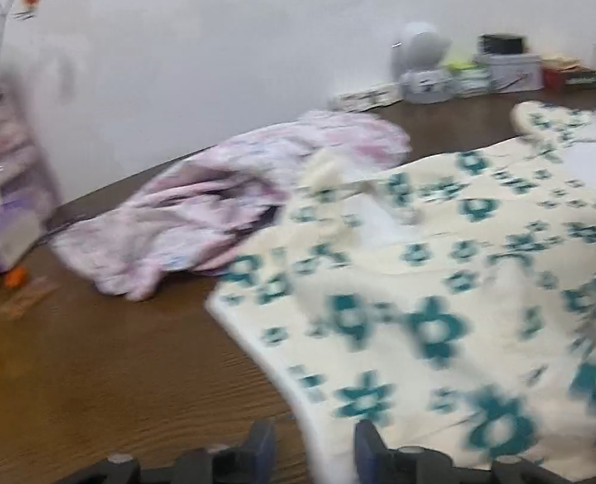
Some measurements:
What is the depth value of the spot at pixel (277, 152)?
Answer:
37.1 centimetres
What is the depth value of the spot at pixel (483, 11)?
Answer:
66.5 centimetres
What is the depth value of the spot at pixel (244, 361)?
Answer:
25.6 centimetres
